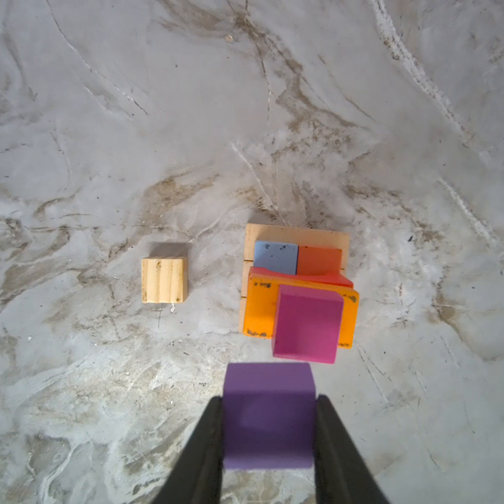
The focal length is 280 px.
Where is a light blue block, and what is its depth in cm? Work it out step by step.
Position in the image: (274, 256)
Endpoints: (254, 255), (297, 259)
Size in the image = √((297 − 254)² + (259 − 255)²) = 43 px
True size ≈ 2.9 cm
Depth = focal length × true size / size in the image = 280 × 2.9 / 43 = 18.9 cm
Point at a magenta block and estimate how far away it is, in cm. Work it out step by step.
Position in the image: (307, 308)
Endpoints: (275, 320), (339, 328)
Size in the image = √((339 − 275)² + (328 − 320)²) = 64 px
True size ≈ 3.0 cm
Depth = focal length × true size / size in the image = 280 × 3.0 / 64 = 13.1 cm
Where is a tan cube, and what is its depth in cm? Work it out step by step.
Position in the image: (164, 271)
Endpoints: (142, 280), (187, 280)
Size in the image = 187 − 142 = 45 px
True size ≈ 3.2 cm
Depth = focal length × true size / size in the image = 280 × 3.2 / 45 = 19.9 cm
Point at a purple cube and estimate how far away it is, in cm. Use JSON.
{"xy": [268, 391], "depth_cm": 8.7}
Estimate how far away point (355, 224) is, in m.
0.217
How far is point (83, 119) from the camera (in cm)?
20.2
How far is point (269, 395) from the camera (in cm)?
8.7
